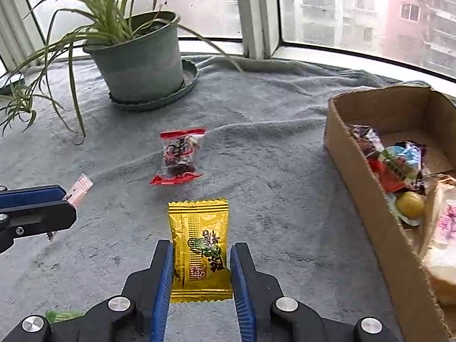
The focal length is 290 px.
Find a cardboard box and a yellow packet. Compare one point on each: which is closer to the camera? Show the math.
Cardboard box: at (418, 114), depth ≈ 27.1 cm
Yellow packet: at (198, 225), depth ≈ 12.1 cm
Comparison: 12.1 < 27.1
Answer: yellow packet
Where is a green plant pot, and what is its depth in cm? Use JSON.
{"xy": [141, 70], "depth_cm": 36.3}
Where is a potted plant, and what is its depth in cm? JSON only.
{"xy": [134, 50], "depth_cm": 33.2}
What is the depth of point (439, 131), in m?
0.251
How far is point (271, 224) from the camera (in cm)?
24.9
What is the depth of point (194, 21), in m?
0.485
